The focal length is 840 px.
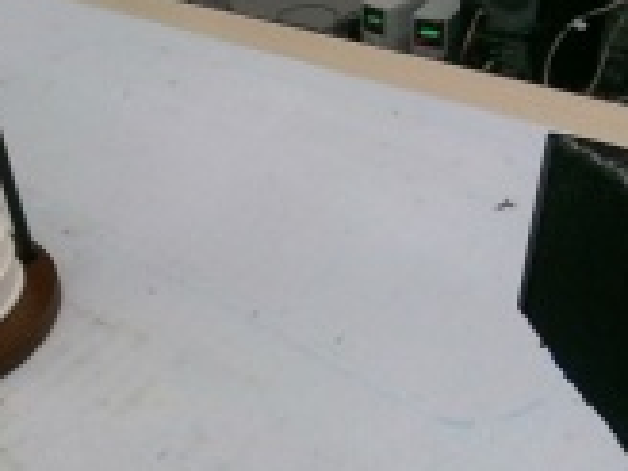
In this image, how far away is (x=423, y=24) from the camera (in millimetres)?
1847

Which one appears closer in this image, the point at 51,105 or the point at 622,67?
the point at 51,105

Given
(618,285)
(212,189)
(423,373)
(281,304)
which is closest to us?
(618,285)

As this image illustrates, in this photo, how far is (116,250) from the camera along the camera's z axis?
0.387 metres

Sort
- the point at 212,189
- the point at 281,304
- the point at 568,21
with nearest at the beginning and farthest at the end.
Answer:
1. the point at 281,304
2. the point at 212,189
3. the point at 568,21

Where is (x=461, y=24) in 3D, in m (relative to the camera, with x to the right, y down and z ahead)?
(0.283, -0.417, 1.713)

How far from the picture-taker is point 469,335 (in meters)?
0.334

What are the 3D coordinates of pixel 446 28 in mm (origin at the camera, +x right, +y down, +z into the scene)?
(267, -432, 1803)

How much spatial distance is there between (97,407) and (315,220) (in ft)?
0.471

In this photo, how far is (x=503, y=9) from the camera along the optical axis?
1.637 metres

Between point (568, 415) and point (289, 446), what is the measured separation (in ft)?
0.313

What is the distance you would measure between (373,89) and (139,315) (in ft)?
0.731

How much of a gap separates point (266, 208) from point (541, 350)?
147 mm

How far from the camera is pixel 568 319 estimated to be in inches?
4.33

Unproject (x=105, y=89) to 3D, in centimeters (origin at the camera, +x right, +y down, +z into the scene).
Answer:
(-13.6, -9.5, 52.9)

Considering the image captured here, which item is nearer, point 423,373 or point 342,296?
point 423,373

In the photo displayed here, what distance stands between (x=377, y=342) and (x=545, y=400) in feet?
0.208

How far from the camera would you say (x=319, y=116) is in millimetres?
481

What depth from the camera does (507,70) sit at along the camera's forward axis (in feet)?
5.568

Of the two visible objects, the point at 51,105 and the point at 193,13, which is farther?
the point at 193,13

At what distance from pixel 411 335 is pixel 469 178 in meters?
0.116

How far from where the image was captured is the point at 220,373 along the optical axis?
32.1 cm

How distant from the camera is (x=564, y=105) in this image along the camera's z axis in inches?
19.41
